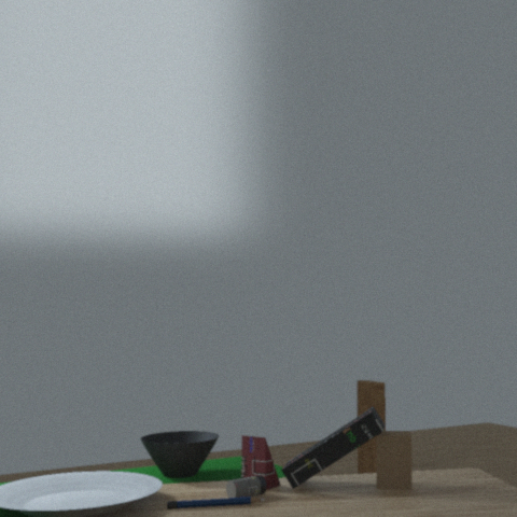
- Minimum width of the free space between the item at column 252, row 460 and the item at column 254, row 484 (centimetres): 1.6
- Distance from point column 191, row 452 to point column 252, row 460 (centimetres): 11.3
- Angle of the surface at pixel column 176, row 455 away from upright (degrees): 31
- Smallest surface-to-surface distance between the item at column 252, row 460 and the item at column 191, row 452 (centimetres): 7.9
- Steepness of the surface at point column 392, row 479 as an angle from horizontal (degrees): 90
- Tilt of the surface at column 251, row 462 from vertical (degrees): 0
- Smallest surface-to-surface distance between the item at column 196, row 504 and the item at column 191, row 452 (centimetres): 15.7
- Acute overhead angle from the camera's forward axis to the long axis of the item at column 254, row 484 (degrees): 55
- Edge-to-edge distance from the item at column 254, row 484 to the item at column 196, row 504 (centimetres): 1.5
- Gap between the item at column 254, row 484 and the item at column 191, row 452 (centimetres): 12.6
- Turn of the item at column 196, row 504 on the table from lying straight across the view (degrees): 6
